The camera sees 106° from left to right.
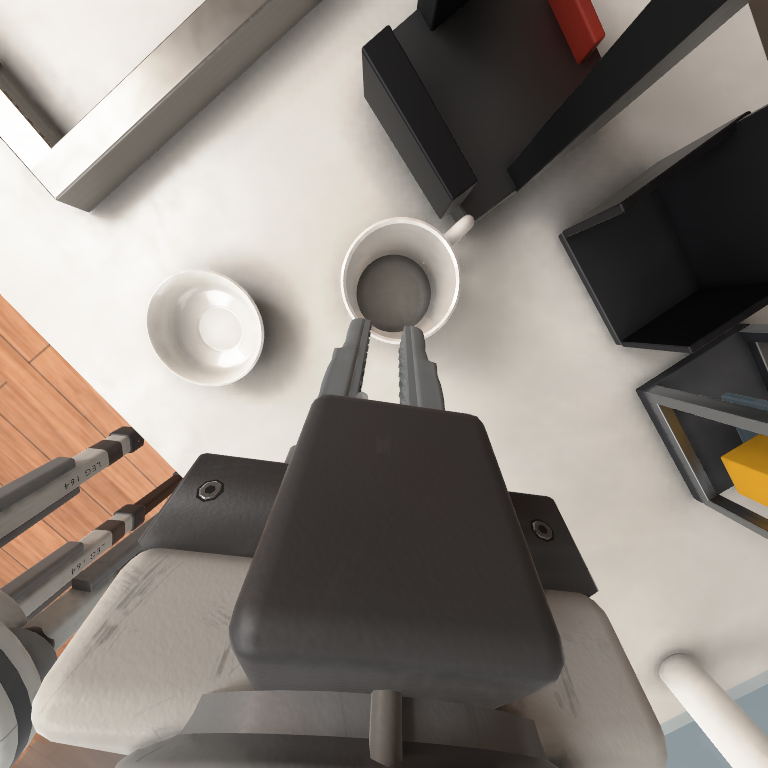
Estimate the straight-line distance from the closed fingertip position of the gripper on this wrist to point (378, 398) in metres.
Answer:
0.17

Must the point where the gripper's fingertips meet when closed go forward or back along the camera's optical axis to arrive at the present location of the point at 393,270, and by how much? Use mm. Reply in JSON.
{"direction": "forward", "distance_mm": 130}

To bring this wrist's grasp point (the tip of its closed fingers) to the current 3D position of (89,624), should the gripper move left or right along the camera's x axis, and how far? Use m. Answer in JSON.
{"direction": "left", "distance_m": 0.040}

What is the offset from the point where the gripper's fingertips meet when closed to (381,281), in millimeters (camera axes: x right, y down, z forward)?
(-4, -78, 131)

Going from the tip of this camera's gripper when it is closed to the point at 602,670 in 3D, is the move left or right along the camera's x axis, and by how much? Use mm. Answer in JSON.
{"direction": "right", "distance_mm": 31}

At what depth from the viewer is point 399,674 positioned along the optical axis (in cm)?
2.5

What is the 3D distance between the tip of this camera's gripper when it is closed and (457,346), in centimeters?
17.5

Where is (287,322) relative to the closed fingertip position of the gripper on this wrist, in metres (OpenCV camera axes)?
(-0.105, -0.038, 0.143)

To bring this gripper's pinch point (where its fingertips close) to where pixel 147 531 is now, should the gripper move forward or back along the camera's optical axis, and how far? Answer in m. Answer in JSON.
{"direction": "back", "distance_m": 0.118}

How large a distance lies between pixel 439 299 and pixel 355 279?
0.08 meters

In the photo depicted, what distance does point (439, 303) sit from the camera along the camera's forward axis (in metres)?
0.26

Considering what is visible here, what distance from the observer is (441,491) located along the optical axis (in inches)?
1.49

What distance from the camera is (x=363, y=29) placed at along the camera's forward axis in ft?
0.84

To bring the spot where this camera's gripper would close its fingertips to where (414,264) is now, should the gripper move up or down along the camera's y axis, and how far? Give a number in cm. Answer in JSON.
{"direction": "up", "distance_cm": 9.5}

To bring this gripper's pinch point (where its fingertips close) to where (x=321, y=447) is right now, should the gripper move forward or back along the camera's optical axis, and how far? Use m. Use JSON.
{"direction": "back", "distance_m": 0.126}

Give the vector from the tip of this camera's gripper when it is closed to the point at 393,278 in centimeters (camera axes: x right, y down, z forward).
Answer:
(0.9, -8.1, 13.1)

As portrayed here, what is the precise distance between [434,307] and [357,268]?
8.0 cm

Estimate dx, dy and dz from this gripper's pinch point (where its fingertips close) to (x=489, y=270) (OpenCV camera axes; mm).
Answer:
(111, -92, 138)

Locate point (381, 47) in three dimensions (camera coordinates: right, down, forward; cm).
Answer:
(-0.2, -23.8, 20.4)

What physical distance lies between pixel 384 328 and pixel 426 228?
0.388 feet
